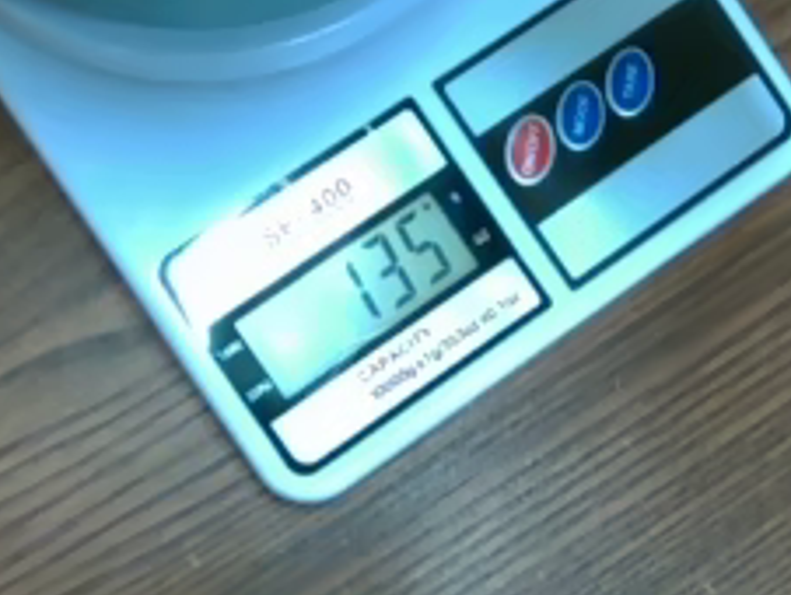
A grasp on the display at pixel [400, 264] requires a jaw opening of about 2 cm.
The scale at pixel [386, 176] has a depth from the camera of 25 cm.
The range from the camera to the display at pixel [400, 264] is 25 cm.
